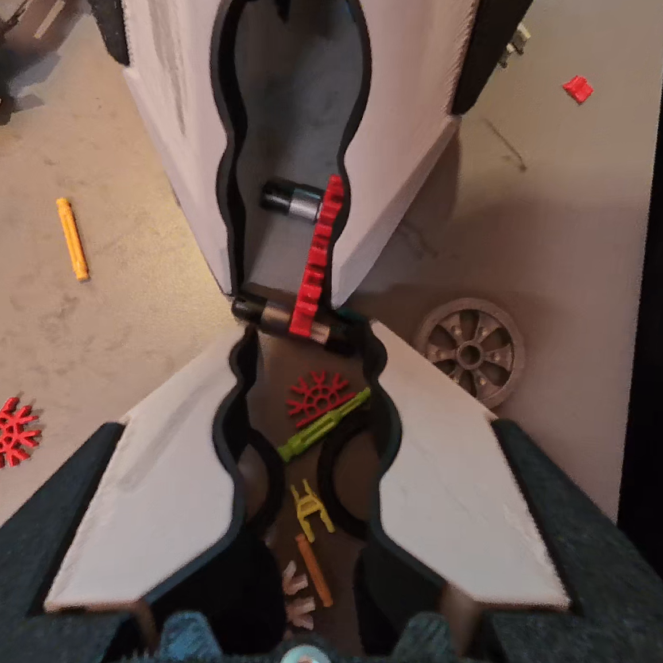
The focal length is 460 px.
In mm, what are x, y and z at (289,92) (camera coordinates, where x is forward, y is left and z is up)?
(164, 15, 79)

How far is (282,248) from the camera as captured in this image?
0.159 meters

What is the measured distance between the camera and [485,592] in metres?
0.061

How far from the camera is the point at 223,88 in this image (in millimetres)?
109

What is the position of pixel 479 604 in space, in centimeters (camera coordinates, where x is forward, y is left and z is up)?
(5.9, -1.9, -3.7)

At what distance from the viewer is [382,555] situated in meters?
0.068

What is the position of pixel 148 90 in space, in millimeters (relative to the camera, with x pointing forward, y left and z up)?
(108, 42, 53)

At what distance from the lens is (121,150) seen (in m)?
0.155

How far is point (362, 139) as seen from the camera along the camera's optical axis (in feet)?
0.360

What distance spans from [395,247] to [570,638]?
12.8 cm

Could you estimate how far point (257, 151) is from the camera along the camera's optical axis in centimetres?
16.1

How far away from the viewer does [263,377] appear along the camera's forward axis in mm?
153

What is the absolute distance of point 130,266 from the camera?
15.1 centimetres
